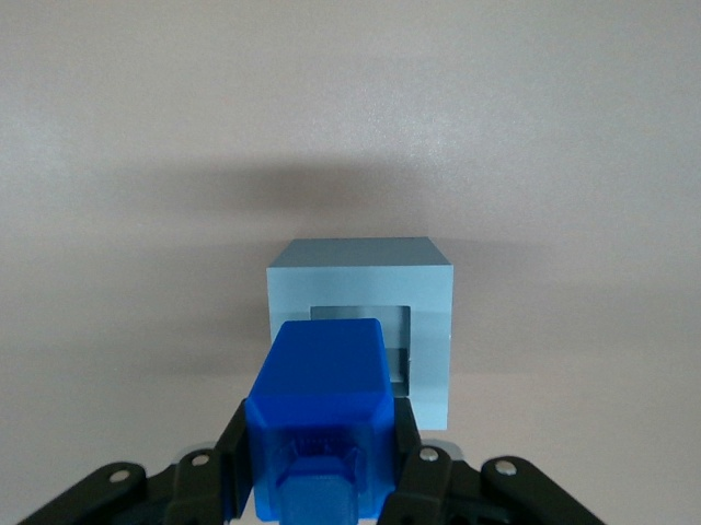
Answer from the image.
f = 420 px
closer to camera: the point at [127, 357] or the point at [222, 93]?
The point at [222, 93].
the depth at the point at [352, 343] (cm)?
17.1 centimetres.
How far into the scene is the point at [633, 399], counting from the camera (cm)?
30.6 centimetres.
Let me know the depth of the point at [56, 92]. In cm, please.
26.5 centimetres.
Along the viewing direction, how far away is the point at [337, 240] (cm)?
28.0 centimetres.
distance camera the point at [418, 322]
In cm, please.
21.5 centimetres.
